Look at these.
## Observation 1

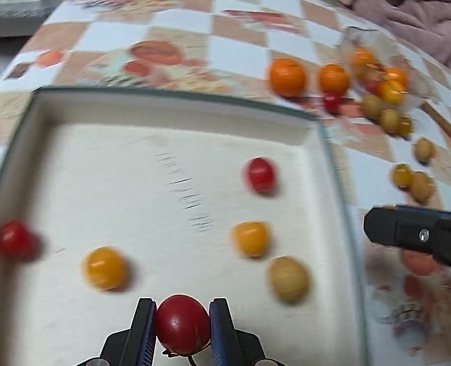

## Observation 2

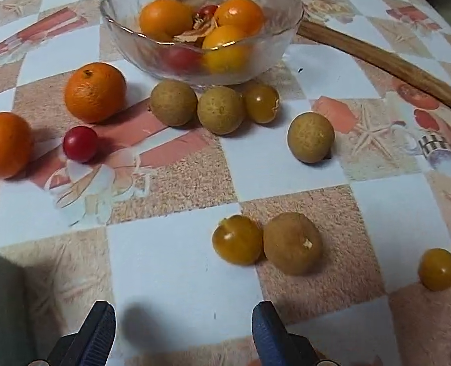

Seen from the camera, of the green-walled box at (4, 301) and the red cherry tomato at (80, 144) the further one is the red cherry tomato.
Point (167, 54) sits 153 mm from the camera.
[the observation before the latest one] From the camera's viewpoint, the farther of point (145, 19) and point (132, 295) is point (145, 19).
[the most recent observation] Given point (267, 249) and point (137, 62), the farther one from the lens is point (137, 62).
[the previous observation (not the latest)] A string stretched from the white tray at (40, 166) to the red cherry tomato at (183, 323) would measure 154 mm.
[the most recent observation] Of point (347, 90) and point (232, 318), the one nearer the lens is point (232, 318).
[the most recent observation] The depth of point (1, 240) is 132 mm.
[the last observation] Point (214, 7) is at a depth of 213 mm.
